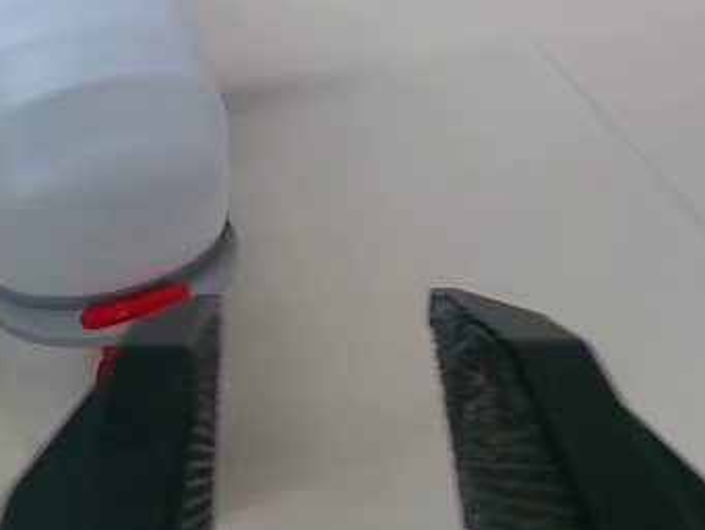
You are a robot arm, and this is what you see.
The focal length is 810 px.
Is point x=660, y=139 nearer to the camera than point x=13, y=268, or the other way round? point x=13, y=268
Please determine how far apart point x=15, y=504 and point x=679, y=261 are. 22.8cm
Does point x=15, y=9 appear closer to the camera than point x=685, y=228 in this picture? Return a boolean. true
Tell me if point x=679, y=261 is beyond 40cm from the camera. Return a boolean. false
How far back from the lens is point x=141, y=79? 11.5cm
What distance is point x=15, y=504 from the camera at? 6.2cm
